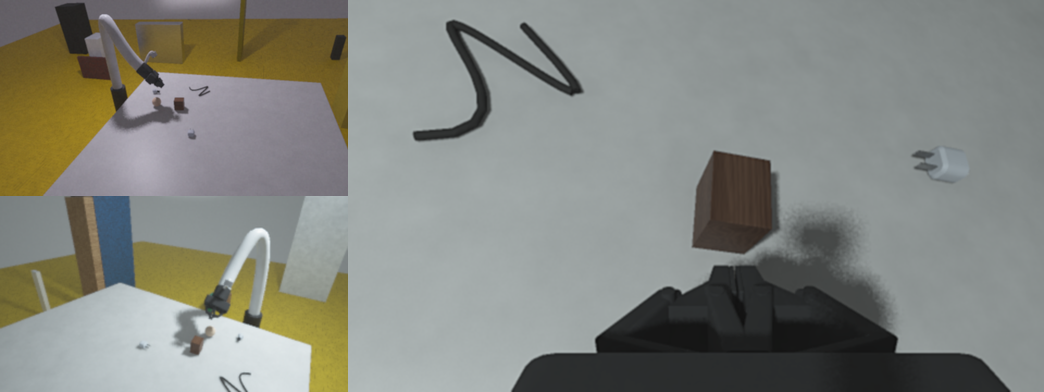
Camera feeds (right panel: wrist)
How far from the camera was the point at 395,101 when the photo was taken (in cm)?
26.7

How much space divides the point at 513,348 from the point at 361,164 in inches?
6.09

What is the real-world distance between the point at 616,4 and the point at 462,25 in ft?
0.421

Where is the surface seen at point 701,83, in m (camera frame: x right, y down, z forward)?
(0.004, -0.098, 0.333)

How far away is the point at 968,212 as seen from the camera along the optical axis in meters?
0.335

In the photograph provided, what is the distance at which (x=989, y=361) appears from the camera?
10.94 inches

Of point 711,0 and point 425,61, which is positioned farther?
point 711,0

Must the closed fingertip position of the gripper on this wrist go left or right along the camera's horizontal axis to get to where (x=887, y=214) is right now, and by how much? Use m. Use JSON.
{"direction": "right", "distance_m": 0.144}

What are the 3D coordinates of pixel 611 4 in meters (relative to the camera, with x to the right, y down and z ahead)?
(-0.078, -0.175, 0.351)

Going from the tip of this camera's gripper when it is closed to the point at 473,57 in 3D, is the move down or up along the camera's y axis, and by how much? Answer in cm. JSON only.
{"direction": "up", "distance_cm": 14.3}

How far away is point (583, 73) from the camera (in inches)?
12.25

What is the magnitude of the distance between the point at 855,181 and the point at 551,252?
9.63 inches

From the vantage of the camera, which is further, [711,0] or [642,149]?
[711,0]

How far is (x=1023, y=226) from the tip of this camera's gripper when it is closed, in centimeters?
34.1

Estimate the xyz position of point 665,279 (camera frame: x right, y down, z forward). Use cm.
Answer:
(-2.0, 5.5, 25.4)

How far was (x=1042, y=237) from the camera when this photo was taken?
0.340 metres

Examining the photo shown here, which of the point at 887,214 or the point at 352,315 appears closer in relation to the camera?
the point at 352,315

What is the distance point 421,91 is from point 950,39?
0.530m

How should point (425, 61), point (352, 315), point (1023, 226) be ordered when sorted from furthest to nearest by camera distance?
point (1023, 226) > point (425, 61) > point (352, 315)

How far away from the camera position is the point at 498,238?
242mm

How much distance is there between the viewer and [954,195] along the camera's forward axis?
0.340 meters

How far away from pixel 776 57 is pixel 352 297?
0.363m

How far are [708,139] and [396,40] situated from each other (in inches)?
9.69

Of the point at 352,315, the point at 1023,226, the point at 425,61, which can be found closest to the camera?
the point at 352,315

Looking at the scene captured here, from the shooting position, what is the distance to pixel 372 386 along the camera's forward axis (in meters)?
0.198

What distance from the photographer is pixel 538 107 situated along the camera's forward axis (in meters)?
0.289

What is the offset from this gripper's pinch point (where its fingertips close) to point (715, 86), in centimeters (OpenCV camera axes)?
(0.3, -13.2, 19.3)
